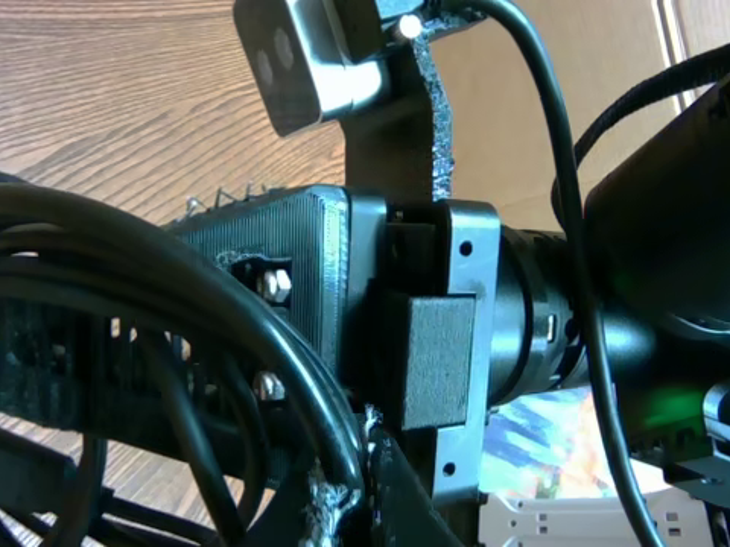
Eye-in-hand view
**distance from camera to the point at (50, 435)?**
Maybe 0.332 meters.

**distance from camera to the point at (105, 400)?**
Maybe 0.095 meters.

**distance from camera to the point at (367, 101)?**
Maybe 0.125 meters.

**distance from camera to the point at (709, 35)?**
Maybe 0.704 meters.

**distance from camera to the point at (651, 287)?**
Maybe 0.135 meters.

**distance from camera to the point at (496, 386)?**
Maybe 0.139 meters.

